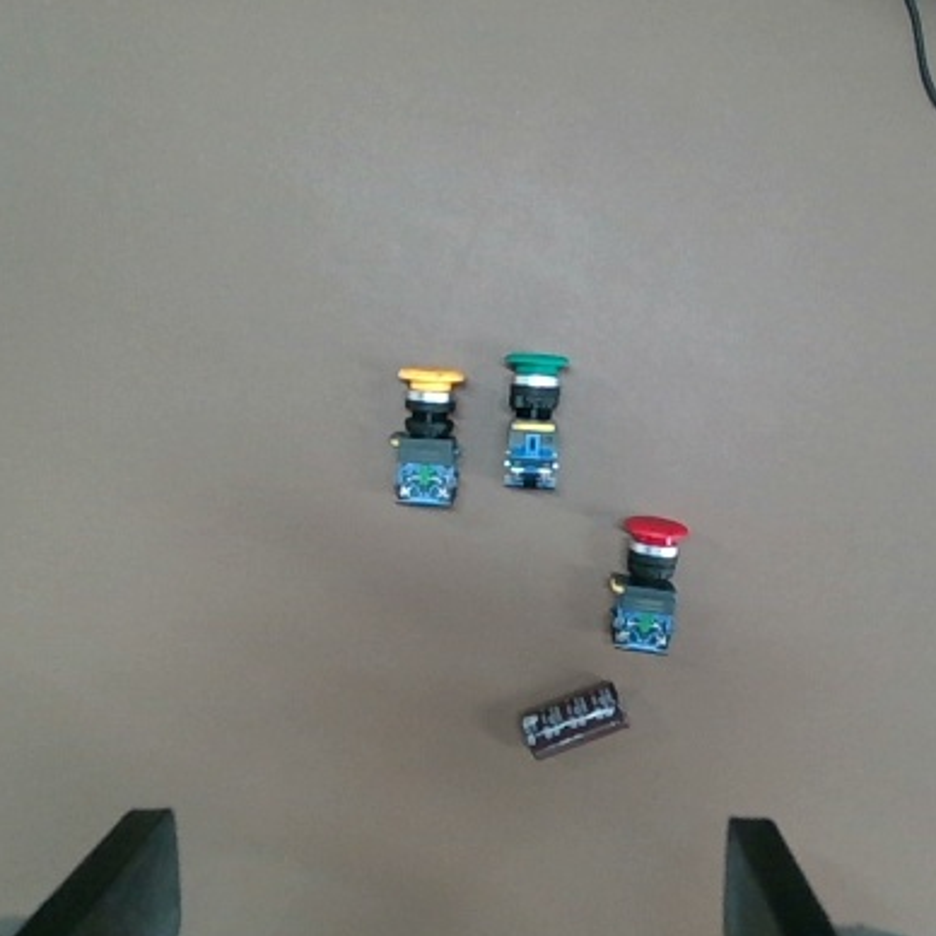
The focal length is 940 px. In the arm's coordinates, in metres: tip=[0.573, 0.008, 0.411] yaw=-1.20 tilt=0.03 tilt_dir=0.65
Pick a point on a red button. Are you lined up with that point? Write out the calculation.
Red button: pixel (652, 531)
Going straight down, the gripper lands at: (504, 539)
Gap right in the image ~ 0.086 m
Gap up in the image ~ 0.007 m
Image right, in the arm's axes = (cos(yaw), sin(yaw)) = (cos(-1.20), sin(-1.20)) = (0.362, -0.932)
Image up, in the arm's axes = (-sin(yaw), cos(yaw)) = (0.932, 0.362)
Move = gap right * image right + gap up * image up = 0.086 * (0.362, -0.932) + 0.007 * (0.932, 0.362) = (0.038, -0.078) m
Target = tip + move = (0.573, 0.008) + (0.038, -0.078) = (0.611, -0.070) m
Distance to move = sqrt(0.038**2 + (-0.078)**2) = 0.087 m
Lined up (within 0.02 m)? 0.087 >= 0.02, so no
